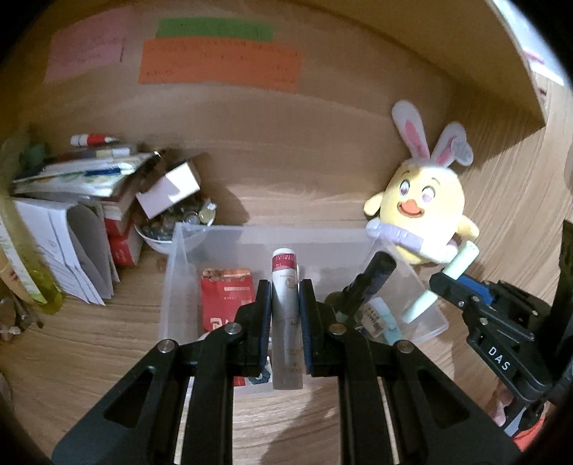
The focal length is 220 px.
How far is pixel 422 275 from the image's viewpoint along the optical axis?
0.339 m

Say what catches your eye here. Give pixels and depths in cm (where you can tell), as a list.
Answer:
- dark-capped bottle (374, 275)
- red cap (284, 261): 13.0 cm
- red packet (224, 297): 20.8 cm
- yellow bottle (21, 264)
- clear plastic bin (172, 271)

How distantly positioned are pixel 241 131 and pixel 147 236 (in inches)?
7.05

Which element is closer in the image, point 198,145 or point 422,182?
point 198,145

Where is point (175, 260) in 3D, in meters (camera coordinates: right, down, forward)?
(-0.095, 0.025, 0.172)

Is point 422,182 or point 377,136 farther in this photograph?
point 377,136

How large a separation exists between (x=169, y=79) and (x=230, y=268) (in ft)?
0.824

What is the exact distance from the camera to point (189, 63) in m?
0.191

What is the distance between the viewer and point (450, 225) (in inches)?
10.83

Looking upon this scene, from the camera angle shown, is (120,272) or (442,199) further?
(442,199)

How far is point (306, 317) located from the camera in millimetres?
86

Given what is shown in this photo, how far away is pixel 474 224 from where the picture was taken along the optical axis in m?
0.242

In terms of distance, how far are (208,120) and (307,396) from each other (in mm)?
334

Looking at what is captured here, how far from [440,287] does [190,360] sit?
0.183 metres

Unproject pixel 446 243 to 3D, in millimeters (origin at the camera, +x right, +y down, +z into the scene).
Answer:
(256, 19, 285)

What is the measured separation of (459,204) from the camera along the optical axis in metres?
0.270

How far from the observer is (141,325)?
0.182m

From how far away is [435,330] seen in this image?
0.161 m
